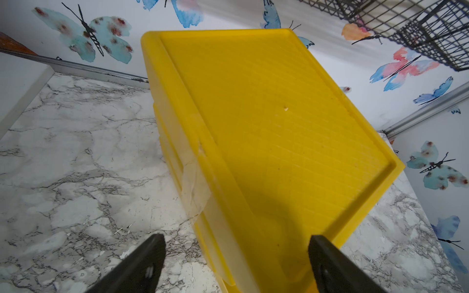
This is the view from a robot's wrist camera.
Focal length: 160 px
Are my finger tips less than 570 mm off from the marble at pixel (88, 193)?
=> Yes
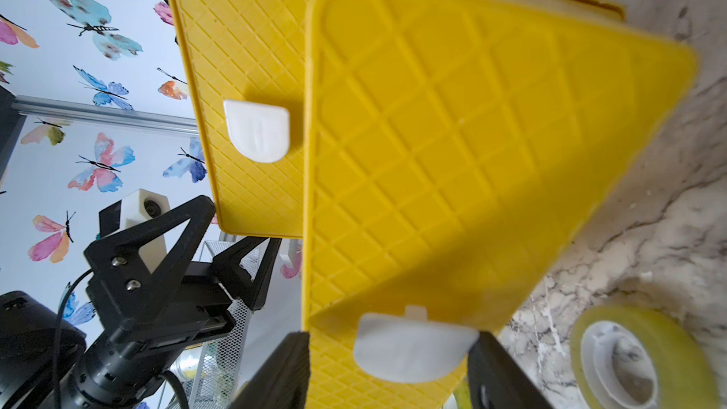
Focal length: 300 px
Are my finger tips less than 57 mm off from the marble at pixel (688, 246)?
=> No
